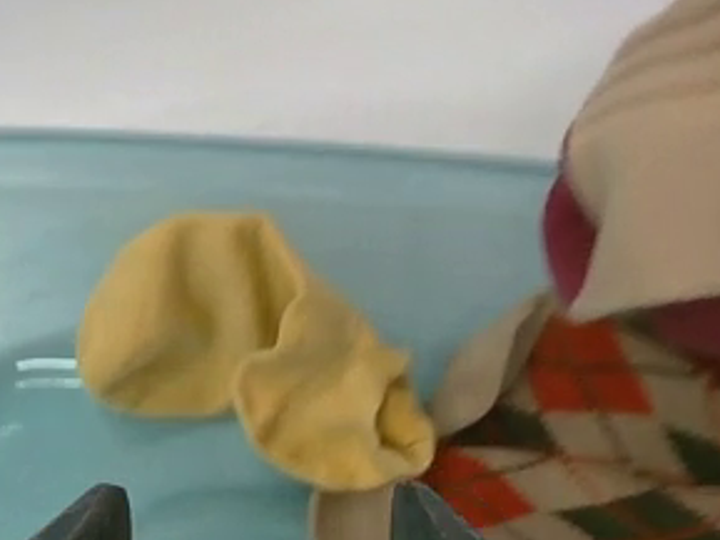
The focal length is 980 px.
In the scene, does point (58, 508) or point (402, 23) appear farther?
point (402, 23)

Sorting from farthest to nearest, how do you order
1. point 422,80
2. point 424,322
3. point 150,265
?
1. point 422,80
2. point 424,322
3. point 150,265

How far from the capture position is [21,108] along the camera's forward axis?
350 millimetres

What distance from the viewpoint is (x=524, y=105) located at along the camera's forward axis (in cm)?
38.4

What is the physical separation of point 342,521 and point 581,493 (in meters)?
0.077

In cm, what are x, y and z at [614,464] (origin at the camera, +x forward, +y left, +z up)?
(31.1, -8.0, -6.2)

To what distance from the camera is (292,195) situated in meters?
0.283

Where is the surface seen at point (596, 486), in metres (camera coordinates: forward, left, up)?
(0.307, -0.074, -0.068)

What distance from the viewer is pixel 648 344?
0.996 feet

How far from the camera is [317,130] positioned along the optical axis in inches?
14.38

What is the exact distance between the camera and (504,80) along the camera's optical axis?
387mm

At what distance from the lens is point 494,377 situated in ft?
0.989

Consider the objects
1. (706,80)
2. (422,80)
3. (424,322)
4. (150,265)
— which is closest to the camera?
(706,80)

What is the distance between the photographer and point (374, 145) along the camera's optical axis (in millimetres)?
368

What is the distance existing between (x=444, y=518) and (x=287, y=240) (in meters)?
0.170

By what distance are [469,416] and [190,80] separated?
6.39 inches

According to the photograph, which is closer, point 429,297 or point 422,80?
point 429,297

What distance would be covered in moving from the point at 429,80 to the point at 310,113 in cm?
4.8

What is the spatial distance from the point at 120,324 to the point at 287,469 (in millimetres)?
66

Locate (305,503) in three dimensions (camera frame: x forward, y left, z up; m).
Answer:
(0.308, 0.018, -0.075)

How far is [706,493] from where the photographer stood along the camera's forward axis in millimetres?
289

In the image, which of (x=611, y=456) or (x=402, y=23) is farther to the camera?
(x=402, y=23)

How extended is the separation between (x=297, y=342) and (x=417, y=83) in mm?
140
